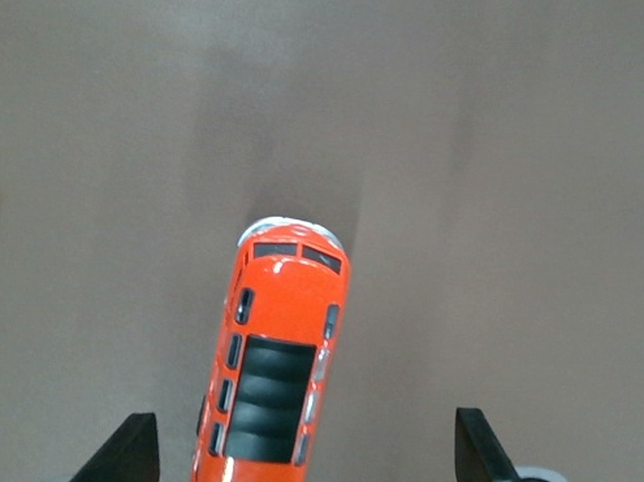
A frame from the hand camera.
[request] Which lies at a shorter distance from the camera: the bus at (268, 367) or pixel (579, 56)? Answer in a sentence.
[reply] Comparing the bus at (268, 367) with pixel (579, 56), the nearer to the camera is the bus at (268, 367).
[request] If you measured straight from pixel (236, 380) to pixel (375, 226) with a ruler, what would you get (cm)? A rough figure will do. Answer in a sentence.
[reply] A string stretched from pixel (236, 380) to pixel (375, 226) would measure 10 centimeters.
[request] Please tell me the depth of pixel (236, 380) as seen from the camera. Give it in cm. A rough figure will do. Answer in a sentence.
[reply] From where the picture was taken, pixel (236, 380) is about 20 centimeters away.
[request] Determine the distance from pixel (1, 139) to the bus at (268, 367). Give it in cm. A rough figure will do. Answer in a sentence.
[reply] Measured point to point, pixel (1, 139) and the bus at (268, 367) are 15 centimeters apart.
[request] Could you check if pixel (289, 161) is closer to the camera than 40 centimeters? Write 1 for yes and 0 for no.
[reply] 1
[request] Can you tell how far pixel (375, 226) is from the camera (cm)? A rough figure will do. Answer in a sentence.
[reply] Relative to the camera, pixel (375, 226) sits at a depth of 25 centimeters.
